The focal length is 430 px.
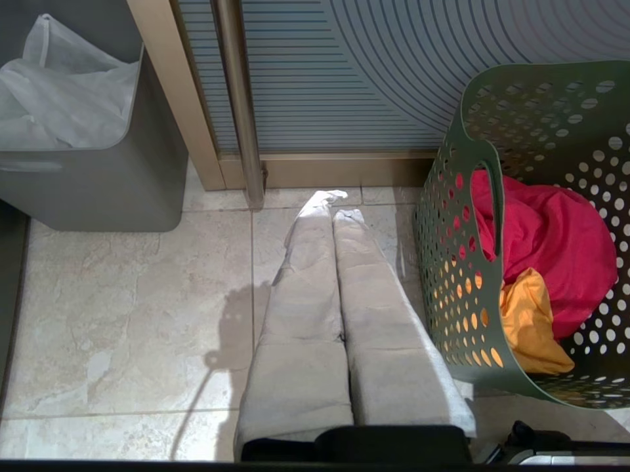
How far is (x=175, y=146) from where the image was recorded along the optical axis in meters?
0.710

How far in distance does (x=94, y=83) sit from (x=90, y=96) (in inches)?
0.76

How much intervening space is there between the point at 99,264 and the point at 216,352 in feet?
0.875

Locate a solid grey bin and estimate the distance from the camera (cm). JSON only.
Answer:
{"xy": [67, 183], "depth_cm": 54.7}

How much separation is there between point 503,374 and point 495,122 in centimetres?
34.1

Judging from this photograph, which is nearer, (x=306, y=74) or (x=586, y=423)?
(x=306, y=74)

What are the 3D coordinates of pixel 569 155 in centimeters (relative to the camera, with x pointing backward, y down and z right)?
(-65.5, -12.1, 37.7)

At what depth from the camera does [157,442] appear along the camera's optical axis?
2.150ft

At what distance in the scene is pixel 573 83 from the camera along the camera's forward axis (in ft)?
1.792

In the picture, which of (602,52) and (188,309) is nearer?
(602,52)

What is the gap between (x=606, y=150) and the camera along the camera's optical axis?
608 millimetres

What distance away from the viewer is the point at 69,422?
2.142ft

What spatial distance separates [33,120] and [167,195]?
0.706 ft

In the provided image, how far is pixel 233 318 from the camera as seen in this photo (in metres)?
0.729

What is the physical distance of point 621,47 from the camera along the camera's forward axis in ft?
1.643

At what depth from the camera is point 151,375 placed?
68.7 cm

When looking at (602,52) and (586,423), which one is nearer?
(602,52)

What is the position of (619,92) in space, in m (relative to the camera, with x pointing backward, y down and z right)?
(-0.554, -0.181, 0.380)
